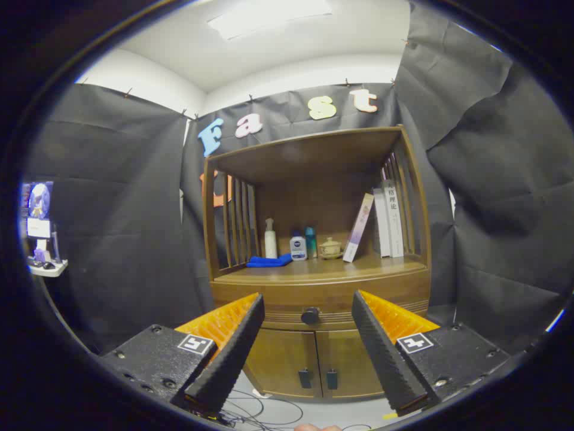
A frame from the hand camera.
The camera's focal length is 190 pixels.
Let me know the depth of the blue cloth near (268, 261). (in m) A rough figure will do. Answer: 0.64m.
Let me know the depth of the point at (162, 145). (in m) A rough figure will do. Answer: 1.23m.
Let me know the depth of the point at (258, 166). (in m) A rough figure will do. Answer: 0.62m.
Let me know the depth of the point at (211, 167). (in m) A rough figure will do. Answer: 0.55m.
